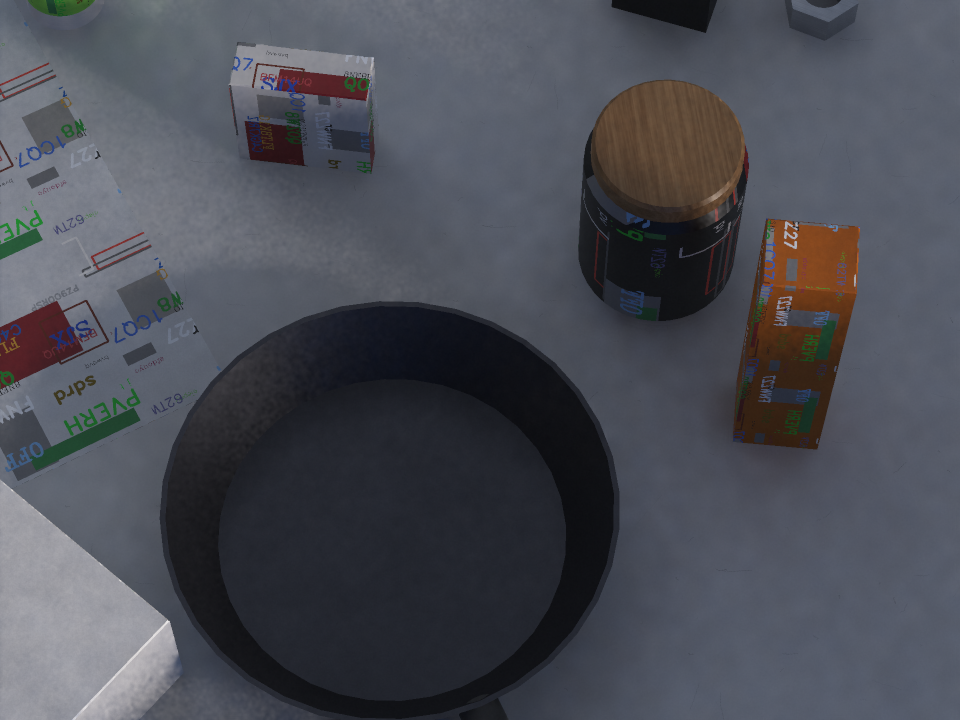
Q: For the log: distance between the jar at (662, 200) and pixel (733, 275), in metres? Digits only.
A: 0.14
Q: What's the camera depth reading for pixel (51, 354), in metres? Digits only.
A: 1.59
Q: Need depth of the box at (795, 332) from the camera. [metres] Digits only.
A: 1.44
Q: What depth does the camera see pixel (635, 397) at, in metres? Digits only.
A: 1.58
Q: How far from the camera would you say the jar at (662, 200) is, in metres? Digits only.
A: 1.49
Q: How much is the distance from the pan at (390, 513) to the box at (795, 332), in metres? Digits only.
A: 0.25
